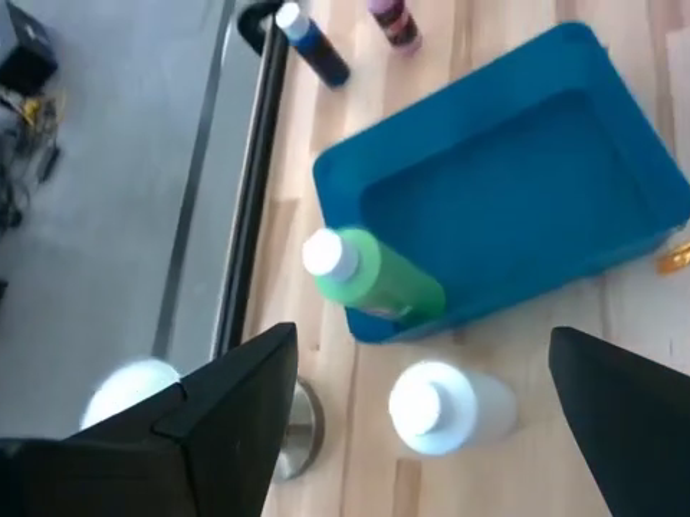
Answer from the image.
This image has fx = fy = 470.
How far away does the white bottle at [449, 407] sit from the point where this was shot, in millimeters?

~235 millimeters.

If I'm looking through this camera, how far away is pixel [232, 23], in millimeters?

~2157 millimeters.

What's the distance from my viewpoint to pixel [127, 224], in millimeters?

~2109 millimeters.

How far does the camera sit from pixel [48, 171], in millimeters?

~2533 millimeters.

Please identify which of pixel [489, 257] and pixel [610, 355] is nearest the camera.

Pixel [610, 355].

